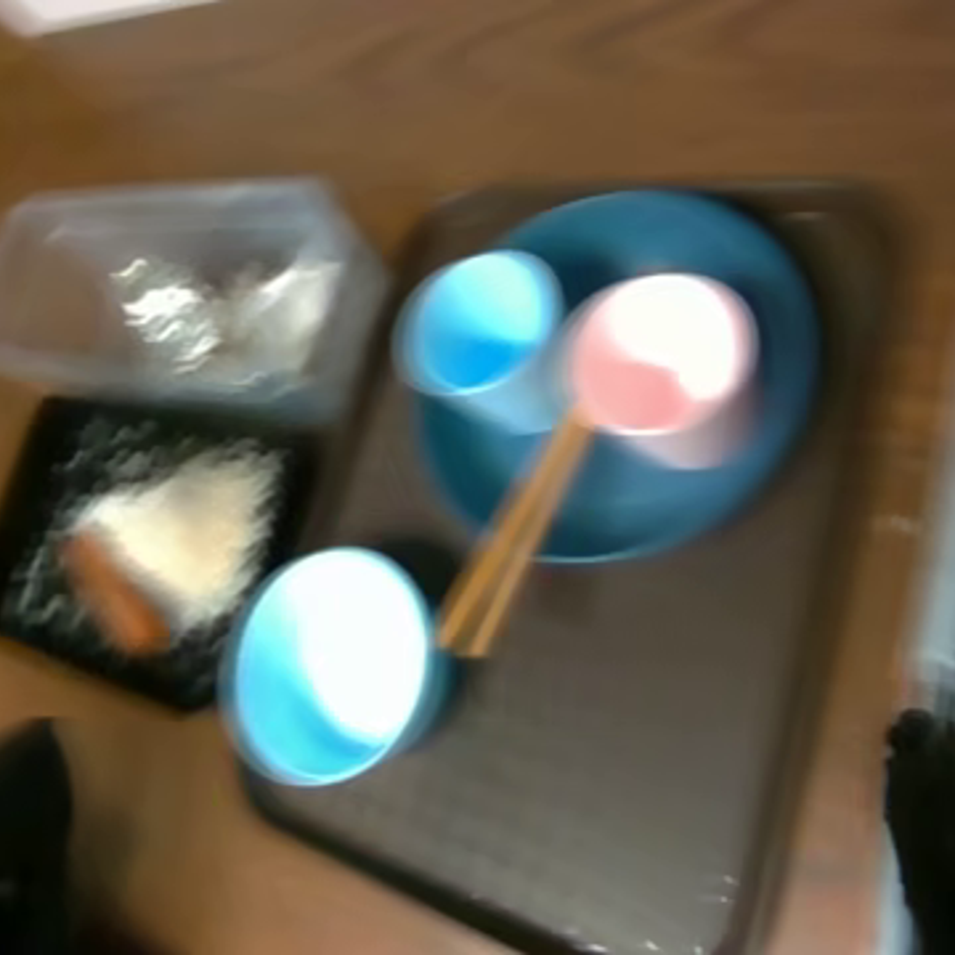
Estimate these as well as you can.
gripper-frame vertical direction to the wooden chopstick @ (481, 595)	down
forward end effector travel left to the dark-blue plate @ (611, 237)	41.5 centimetres
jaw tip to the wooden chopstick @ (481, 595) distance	37.1 centimetres
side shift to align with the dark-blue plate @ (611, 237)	right: 8.1 centimetres
